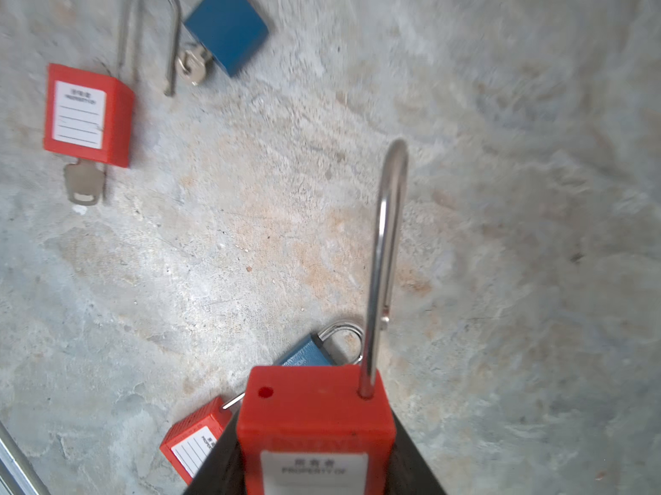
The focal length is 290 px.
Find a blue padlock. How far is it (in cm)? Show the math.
Pixel: (226, 24)
Endpoints: (205, 47), (252, 5)
Span in the image = √((252 − 205)² + (47 − 5)²) = 63 px
Actual span ≈ 3.5 cm
Distance = focal length × actual span ÷ span in the image = 290 × 3.5 ÷ 63 = 16.1 cm
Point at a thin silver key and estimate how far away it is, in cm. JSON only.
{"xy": [84, 179], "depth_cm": 17.7}
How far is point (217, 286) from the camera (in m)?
0.203
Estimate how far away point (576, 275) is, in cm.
21.1
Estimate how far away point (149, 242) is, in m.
0.196
